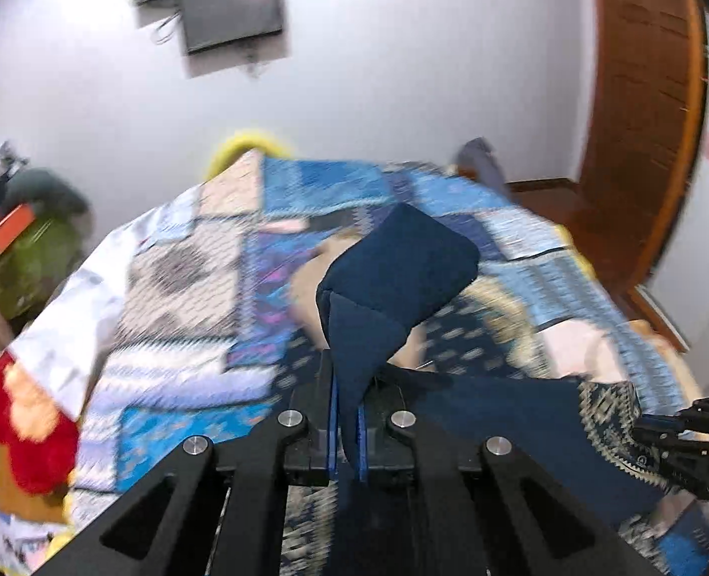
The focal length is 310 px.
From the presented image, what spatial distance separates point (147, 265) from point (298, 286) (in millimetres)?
312

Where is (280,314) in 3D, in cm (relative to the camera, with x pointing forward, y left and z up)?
(39.9, 9.8, -3.6)

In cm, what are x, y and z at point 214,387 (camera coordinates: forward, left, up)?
(31.4, 16.0, -11.6)

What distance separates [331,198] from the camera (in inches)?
22.15

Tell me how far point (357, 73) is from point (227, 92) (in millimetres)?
559

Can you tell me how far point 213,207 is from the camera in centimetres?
52.2

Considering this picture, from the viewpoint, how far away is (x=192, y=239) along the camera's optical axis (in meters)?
0.478

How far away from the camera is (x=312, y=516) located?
0.745 ft

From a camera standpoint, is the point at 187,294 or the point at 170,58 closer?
the point at 187,294

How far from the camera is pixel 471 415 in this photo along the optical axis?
0.187 m

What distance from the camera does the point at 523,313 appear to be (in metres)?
0.318

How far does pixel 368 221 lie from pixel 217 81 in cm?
101.5

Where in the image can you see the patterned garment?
(397, 279)

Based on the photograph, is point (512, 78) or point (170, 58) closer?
point (170, 58)

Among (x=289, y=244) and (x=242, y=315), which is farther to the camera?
(x=289, y=244)

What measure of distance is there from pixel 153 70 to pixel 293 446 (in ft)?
4.679

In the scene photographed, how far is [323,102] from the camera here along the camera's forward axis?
45.38 inches

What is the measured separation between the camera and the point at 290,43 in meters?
0.932
